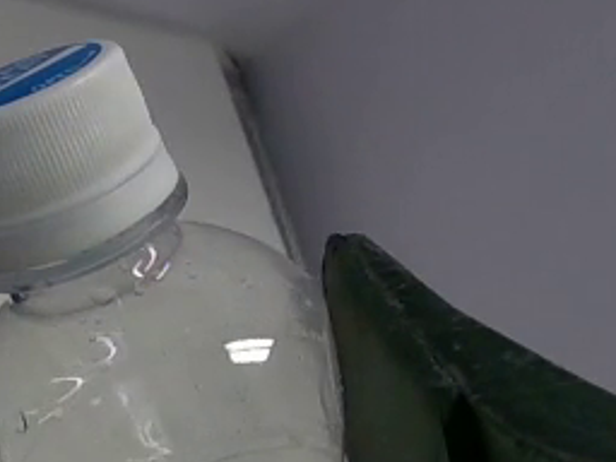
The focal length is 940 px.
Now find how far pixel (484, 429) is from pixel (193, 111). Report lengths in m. 0.779 metres
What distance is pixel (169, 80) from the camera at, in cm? 83.1 centimetres
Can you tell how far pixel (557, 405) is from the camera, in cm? 8.4 centimetres
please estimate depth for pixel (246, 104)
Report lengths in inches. 36.2 inches
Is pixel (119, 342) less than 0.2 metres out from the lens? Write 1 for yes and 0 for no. 1
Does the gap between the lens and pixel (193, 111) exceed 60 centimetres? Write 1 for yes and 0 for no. 1
